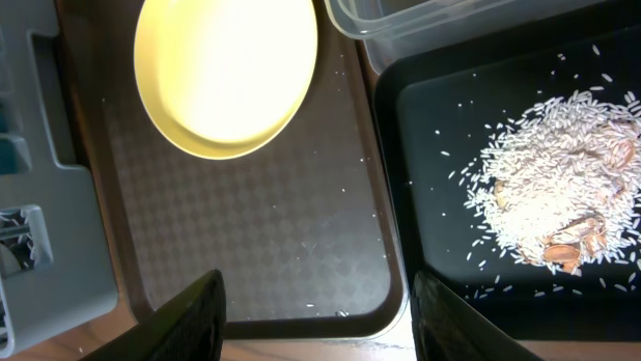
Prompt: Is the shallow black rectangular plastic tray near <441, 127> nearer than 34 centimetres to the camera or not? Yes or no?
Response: yes

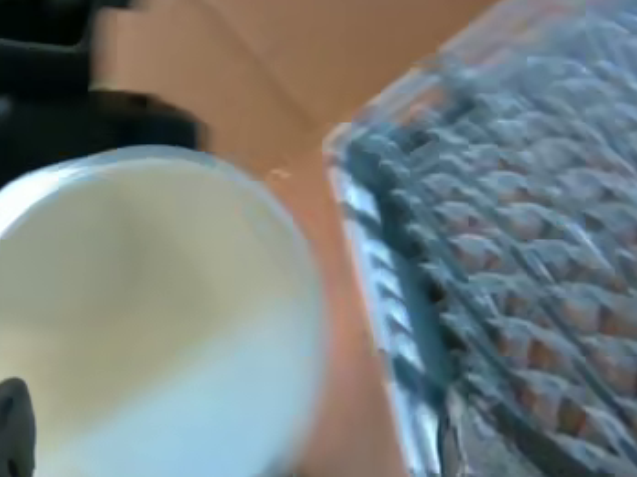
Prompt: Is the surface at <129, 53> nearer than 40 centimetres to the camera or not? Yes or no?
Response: no

